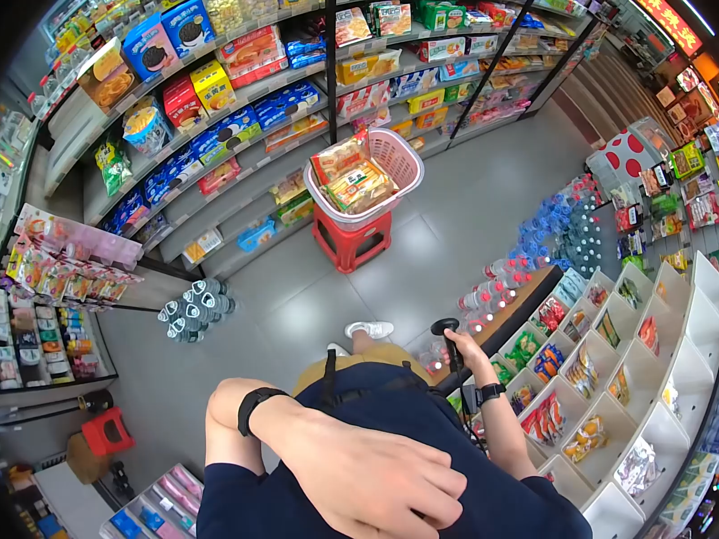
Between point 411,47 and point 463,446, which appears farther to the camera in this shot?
point 411,47

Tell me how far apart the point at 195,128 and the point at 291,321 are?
1.18 metres

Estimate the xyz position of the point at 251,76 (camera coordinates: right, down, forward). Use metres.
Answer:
(-0.304, -0.536, 0.582)

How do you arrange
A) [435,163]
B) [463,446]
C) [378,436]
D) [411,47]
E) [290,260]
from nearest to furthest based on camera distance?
[378,436]
[463,446]
[411,47]
[290,260]
[435,163]

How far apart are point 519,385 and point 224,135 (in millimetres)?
1369

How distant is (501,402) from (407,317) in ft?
4.23

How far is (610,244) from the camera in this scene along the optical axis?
1290 millimetres

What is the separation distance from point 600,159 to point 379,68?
2.22 m

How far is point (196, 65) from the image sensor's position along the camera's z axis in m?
0.50

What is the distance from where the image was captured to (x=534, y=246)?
147.2cm

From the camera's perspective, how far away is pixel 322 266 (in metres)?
1.59

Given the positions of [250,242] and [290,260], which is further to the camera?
[290,260]

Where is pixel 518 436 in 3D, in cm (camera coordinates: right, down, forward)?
(31.4, 32.9, 40.6)

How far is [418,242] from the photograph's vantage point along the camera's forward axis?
1752mm

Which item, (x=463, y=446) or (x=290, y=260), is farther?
(x=290, y=260)

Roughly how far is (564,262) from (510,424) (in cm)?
145.6

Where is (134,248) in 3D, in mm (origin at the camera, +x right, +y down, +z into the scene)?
(-796, -85, 732)

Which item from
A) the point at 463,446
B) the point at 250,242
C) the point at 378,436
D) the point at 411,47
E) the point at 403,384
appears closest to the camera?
the point at 378,436

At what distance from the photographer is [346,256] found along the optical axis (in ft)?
4.44

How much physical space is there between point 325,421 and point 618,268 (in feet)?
6.58

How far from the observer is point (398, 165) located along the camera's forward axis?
1091mm

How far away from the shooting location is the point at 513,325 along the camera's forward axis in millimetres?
1140

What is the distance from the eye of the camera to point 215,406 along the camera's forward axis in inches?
12.33
